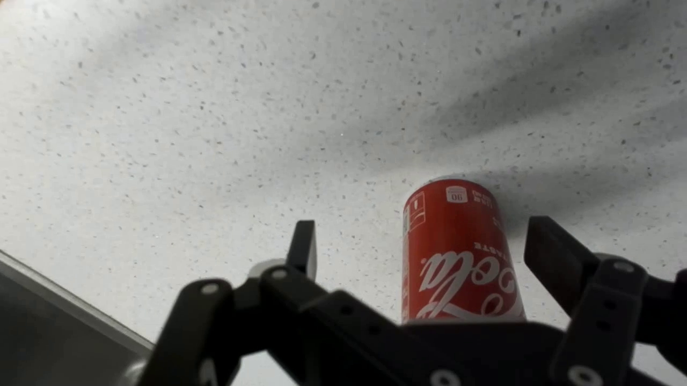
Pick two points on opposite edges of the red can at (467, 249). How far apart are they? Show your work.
Actual size: about 5.2 cm
Endpoints: (403, 249), (507, 249)
Size in the image = 507 - 403 = 104 px
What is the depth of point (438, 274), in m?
0.180
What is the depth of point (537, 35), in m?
0.172
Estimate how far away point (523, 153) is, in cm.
21.2
